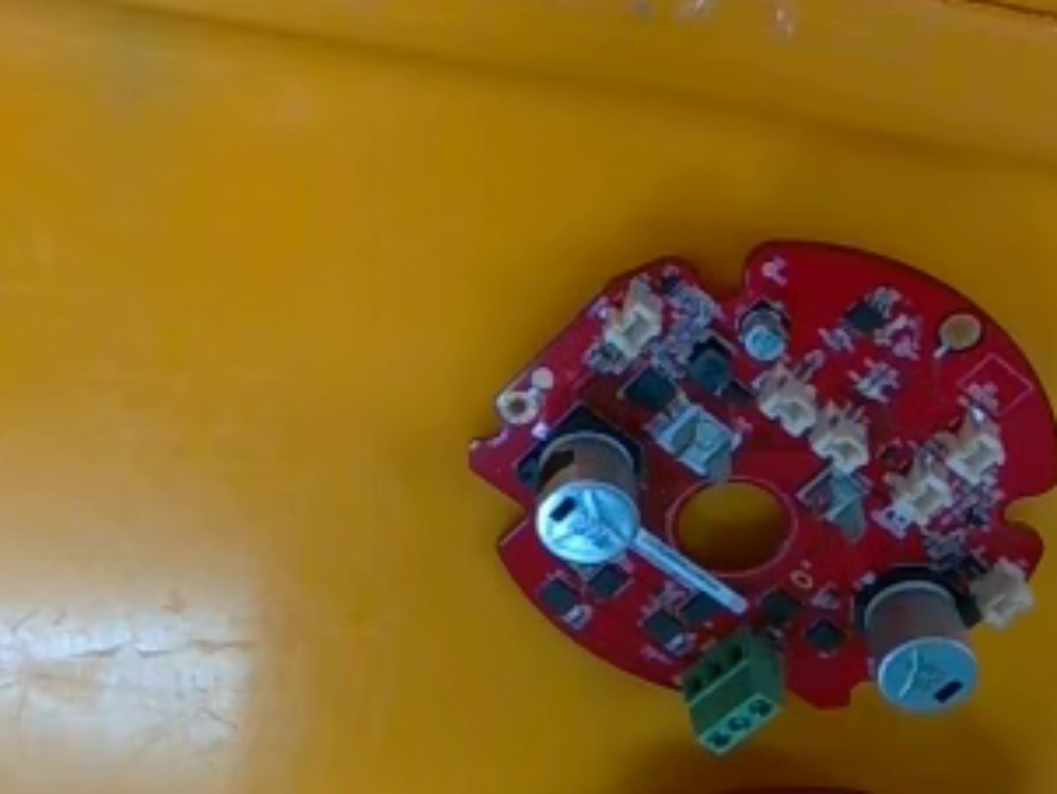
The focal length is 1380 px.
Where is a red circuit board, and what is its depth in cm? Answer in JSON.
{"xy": [677, 376], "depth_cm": 21.8}
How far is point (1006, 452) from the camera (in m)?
0.218
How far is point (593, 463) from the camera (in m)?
0.215
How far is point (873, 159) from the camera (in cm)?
21.6
